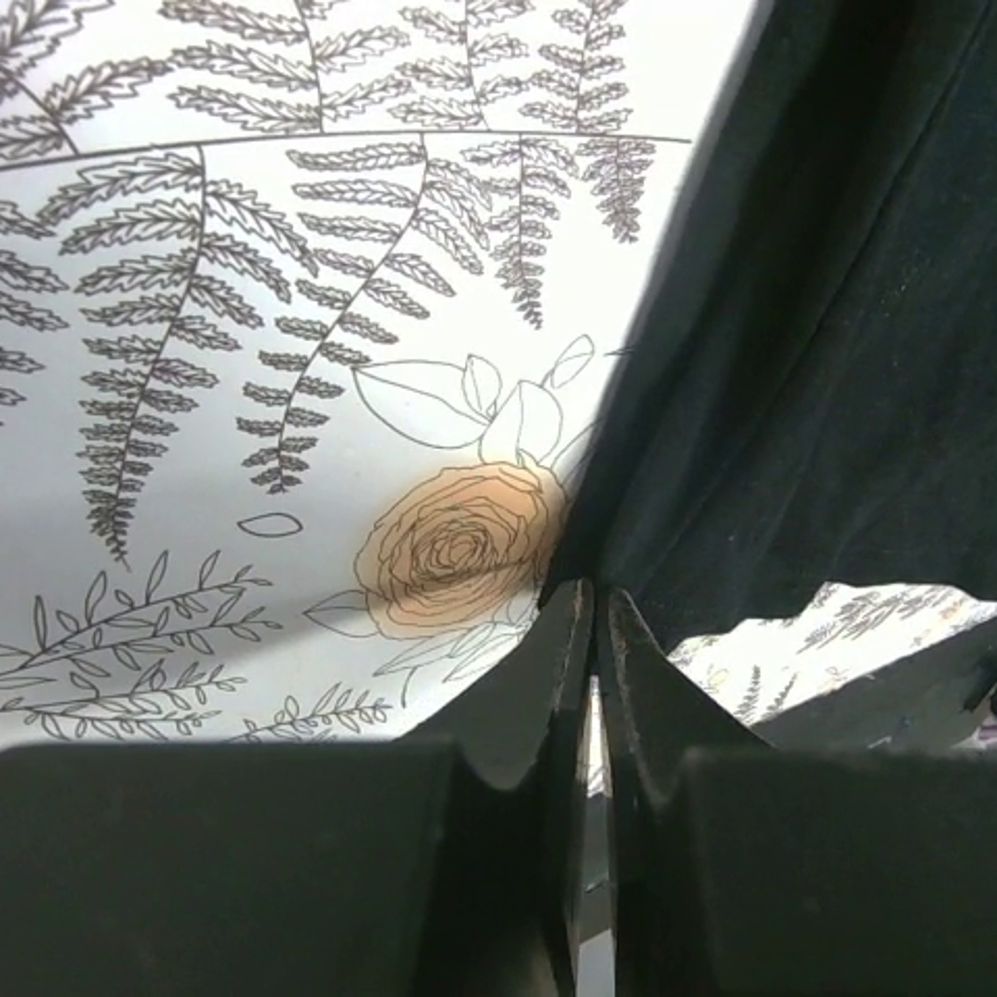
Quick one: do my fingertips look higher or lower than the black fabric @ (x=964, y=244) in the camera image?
lower
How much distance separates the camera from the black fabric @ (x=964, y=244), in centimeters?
16.0 centimeters
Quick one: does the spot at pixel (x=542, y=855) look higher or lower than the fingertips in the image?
lower
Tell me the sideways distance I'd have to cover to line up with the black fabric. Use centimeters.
right: 7.3 centimeters
